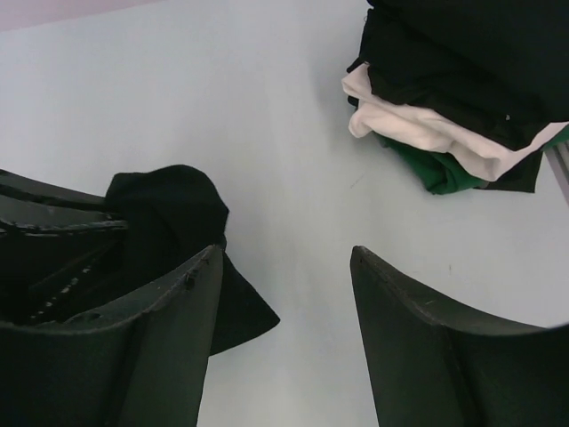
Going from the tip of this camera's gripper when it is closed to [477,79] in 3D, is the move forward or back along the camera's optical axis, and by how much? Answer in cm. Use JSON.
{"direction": "forward", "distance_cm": 14.2}

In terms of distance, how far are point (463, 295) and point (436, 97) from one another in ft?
0.755

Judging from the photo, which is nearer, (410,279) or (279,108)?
(410,279)

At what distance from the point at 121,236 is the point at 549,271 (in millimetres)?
462

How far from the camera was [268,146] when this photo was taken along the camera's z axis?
19.25 inches

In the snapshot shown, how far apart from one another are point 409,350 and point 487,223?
1.357ft

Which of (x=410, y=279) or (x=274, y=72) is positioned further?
(x=274, y=72)

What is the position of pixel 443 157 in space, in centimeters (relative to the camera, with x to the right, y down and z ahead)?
(17.2, -6.5, 38.5)

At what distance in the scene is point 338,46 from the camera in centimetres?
53.4

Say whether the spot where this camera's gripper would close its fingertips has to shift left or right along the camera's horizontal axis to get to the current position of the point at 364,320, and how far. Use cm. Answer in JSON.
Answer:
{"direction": "right", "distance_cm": 2.9}

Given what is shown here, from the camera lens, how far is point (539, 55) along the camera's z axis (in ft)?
0.836

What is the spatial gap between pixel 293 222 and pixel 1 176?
0.342 meters

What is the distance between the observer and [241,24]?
22.21 inches

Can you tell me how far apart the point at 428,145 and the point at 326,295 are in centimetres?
20.6

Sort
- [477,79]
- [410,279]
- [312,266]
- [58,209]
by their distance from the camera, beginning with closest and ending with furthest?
1. [410,279]
2. [58,209]
3. [477,79]
4. [312,266]

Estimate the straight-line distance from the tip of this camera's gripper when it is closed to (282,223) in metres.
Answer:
0.303

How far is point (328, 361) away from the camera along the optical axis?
1.302 ft

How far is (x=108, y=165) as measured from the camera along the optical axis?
1.645 feet

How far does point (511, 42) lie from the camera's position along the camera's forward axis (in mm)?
258

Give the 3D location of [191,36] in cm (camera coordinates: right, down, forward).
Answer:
(-15.8, -29.3, 56.4)

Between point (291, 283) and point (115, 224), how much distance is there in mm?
299

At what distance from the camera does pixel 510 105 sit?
0.939 feet

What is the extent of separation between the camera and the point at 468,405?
0.194ft

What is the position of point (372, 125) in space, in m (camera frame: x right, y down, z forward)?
(0.090, -0.096, 0.371)

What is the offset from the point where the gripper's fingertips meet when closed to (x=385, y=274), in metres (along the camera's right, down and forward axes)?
(0.032, 0.001, -0.040)

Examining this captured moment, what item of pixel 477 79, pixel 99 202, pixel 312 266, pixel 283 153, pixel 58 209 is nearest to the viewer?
pixel 58 209
